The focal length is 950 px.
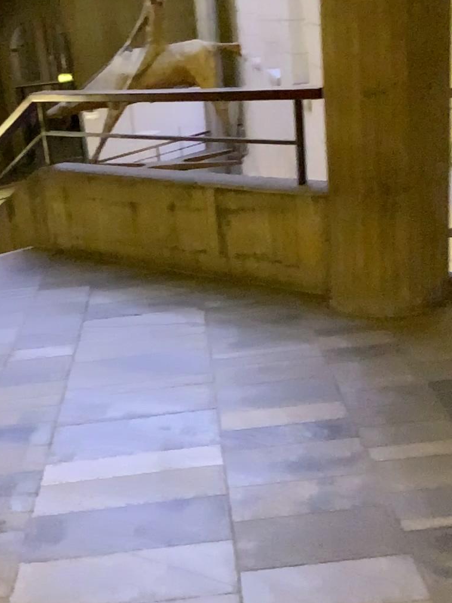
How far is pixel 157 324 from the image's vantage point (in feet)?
14.5

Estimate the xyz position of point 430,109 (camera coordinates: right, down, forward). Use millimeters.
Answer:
(831, -774, 4013)

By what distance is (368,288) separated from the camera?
4248 mm

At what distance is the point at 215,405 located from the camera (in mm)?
3462

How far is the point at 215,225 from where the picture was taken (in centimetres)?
498

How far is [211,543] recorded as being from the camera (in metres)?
2.56

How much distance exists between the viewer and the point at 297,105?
4.48 meters

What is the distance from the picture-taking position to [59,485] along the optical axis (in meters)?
2.96

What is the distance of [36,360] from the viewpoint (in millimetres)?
4117

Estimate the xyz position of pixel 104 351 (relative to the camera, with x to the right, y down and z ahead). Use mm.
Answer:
(-532, 217, 4142)

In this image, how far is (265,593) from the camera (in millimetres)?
2318

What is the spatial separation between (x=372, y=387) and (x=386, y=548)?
1.09 metres

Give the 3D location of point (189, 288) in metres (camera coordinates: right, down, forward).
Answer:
(-0.19, -0.06, 4.94)
